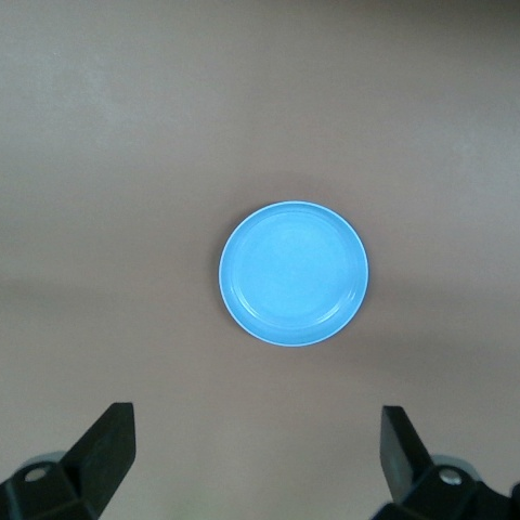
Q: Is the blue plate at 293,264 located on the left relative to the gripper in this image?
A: no
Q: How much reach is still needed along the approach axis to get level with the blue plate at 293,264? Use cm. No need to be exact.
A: 41 centimeters
